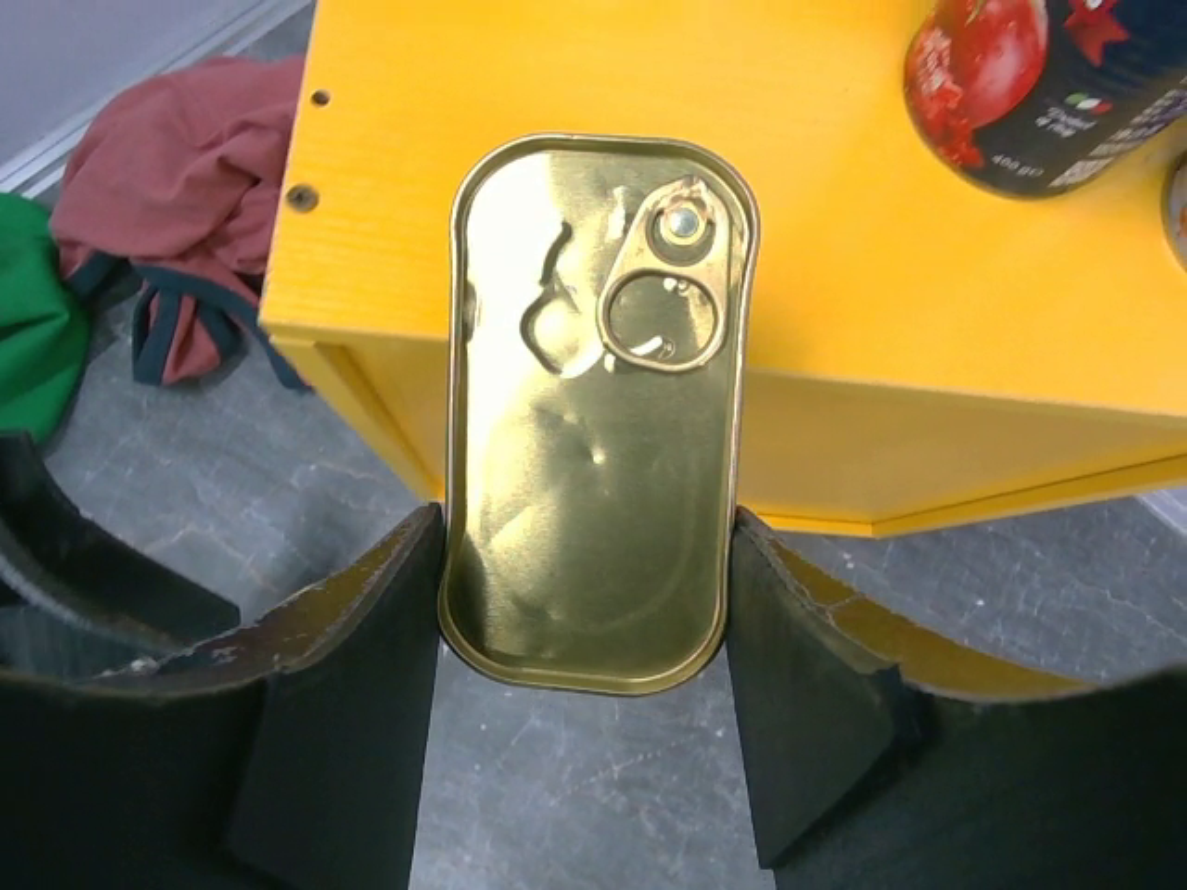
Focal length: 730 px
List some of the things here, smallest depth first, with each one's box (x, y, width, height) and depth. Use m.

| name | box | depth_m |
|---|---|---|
| tomato can | [905, 0, 282, 197] | 0.187 |
| tomato can | [1163, 156, 24, 111] | 0.220 |
| red cloth | [50, 57, 252, 327] | 0.471 |
| green cloth | [0, 193, 89, 248] | 0.482 |

